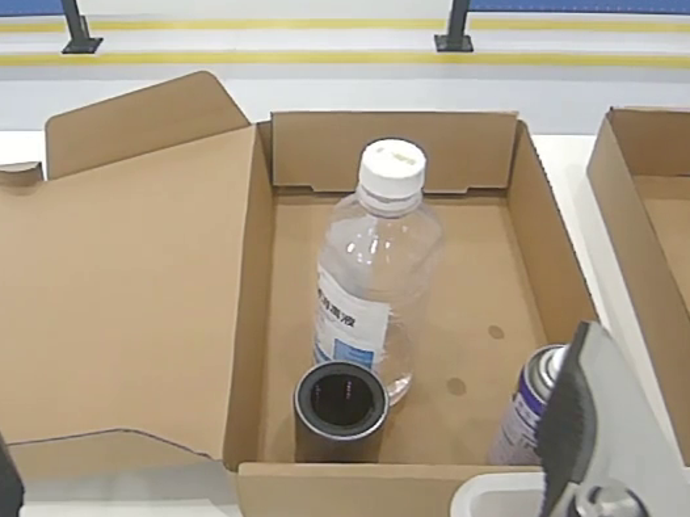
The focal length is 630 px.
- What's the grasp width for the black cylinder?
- Edge to edge, the black cylinder spans 5.0 centimetres.
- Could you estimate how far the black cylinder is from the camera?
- From the lens, the black cylinder is about 35.1 centimetres away.
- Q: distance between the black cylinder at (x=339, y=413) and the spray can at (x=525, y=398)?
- Straight-line distance, the black cylinder to the spray can: 9.7 centimetres.
